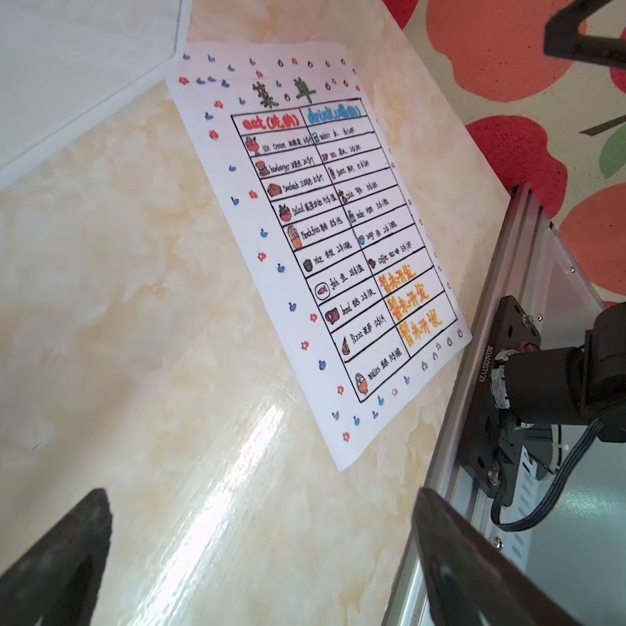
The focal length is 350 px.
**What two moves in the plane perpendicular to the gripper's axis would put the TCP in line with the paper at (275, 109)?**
The gripper should go 0.01m right and 0.09m up.

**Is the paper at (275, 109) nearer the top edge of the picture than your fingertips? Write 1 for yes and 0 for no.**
1.

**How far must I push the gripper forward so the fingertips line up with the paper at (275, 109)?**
Looks like 0.25m.

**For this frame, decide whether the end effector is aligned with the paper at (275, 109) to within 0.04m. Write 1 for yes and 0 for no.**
0

